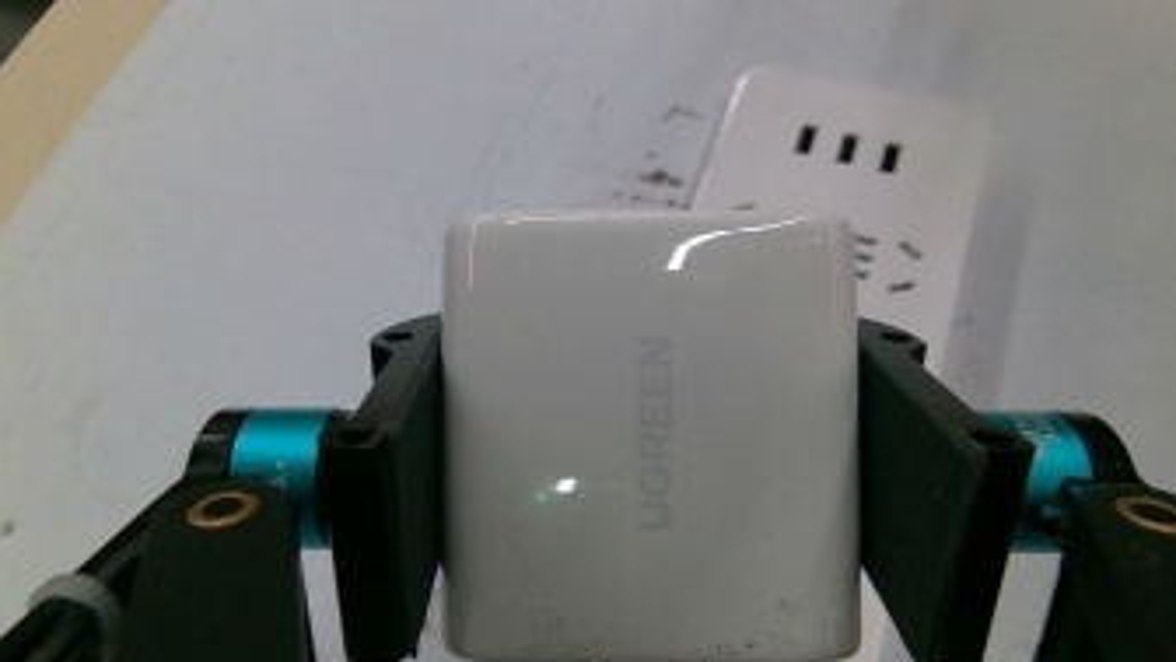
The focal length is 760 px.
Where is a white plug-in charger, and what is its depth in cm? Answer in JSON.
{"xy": [649, 355], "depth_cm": 7.7}
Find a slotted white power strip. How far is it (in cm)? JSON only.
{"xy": [873, 155], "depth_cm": 25.4}
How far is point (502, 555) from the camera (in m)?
0.078
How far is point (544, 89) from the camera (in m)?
0.318
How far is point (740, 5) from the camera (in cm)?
32.5
